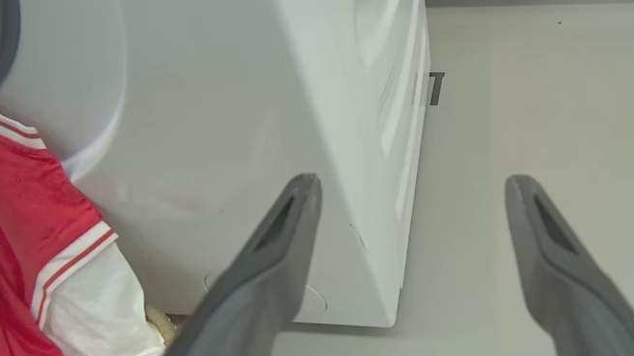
Q1. Estimate depth: the surface at (581, 179).
A. 873 millimetres
B. 569 millimetres
A1. B

Q2. Estimate depth: the surface at (444, 294).
A. 331 millimetres
B. 782 millimetres
C. 508 millimetres
A2. C

Q3. Estimate depth: the surface at (91, 27).
A. 281 millimetres
B. 607 millimetres
A3. A

Q4. Estimate depth: the surface at (208, 208).
A. 244 millimetres
B. 362 millimetres
A4. B

